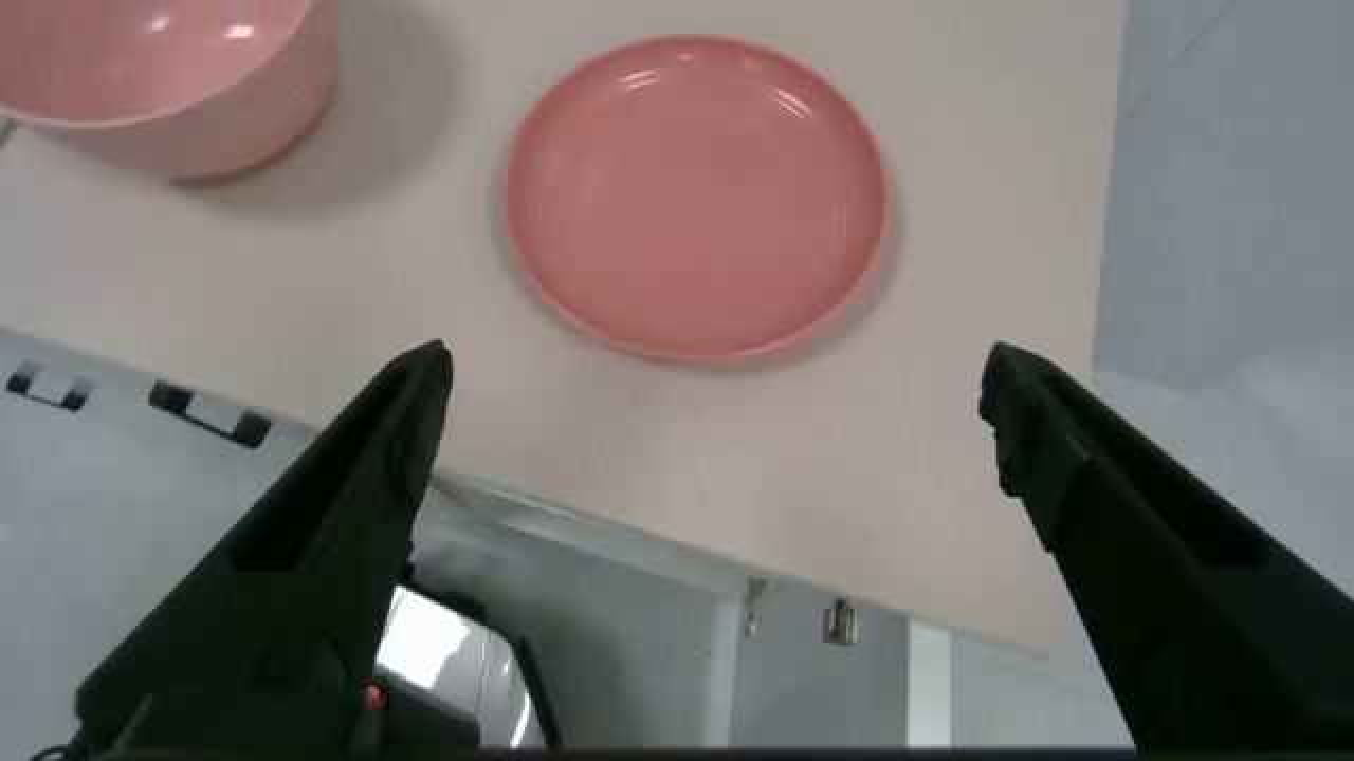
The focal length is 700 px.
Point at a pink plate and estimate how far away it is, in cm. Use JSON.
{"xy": [699, 201], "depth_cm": 32.8}
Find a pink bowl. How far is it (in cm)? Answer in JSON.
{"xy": [176, 85], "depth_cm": 34.5}
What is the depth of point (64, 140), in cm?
26.9
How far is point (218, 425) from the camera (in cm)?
106.1
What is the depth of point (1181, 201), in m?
0.783
